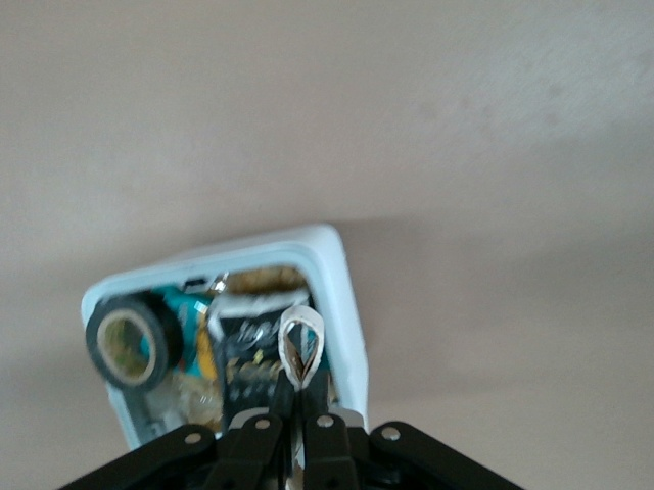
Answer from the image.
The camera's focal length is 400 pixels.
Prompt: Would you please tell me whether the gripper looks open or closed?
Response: Mostly closed

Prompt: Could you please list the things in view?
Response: White container, black roll, packets, looped white strip, black gripper

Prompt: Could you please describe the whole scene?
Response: A white container filled with assorted items, including shiny packets and a black ring-shaped roll, sits on a plain, pale greyish-beige surface. A black gripper reaches in from the bottom of the photo, and a looped white strip is at its tips. The rest of the surface looks empty.

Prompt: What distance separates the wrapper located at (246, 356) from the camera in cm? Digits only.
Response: 20.6

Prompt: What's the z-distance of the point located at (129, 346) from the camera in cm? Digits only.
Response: 24.0

